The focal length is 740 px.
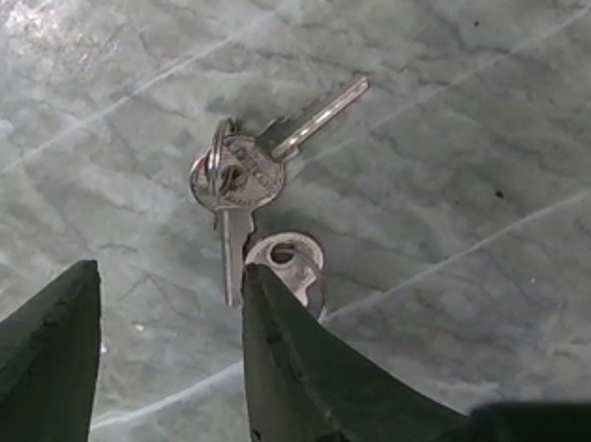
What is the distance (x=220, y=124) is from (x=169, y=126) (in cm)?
1.2

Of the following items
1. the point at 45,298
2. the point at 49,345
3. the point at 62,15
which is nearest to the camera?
the point at 49,345

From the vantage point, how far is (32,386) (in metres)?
0.089

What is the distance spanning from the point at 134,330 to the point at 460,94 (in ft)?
0.341

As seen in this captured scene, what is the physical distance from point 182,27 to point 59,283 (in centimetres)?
7.0

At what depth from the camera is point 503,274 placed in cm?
19.2

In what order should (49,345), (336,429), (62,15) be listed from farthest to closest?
(62,15) → (49,345) → (336,429)

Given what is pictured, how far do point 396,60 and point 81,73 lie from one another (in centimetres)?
7.4

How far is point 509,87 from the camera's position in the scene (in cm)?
17.3

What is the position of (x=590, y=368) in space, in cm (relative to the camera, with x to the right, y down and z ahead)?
(7.4, 3.7, 20.2)

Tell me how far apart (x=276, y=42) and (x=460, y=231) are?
2.54 inches

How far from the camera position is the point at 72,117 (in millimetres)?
176

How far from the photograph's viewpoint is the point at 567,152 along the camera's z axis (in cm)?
17.9

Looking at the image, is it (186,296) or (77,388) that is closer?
(77,388)

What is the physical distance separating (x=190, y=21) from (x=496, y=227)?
8.9 cm

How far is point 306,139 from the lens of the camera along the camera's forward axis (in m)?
0.178

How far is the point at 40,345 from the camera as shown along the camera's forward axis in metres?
0.097

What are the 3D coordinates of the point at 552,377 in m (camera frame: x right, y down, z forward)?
(0.066, 0.040, 0.203)

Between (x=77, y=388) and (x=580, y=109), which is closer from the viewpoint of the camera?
(x=77, y=388)

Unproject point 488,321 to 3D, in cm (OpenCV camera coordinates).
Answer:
(4.8, 2.5, 19.7)

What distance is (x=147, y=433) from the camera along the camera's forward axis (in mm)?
213

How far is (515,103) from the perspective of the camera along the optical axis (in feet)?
0.574

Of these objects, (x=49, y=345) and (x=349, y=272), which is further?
(x=349, y=272)
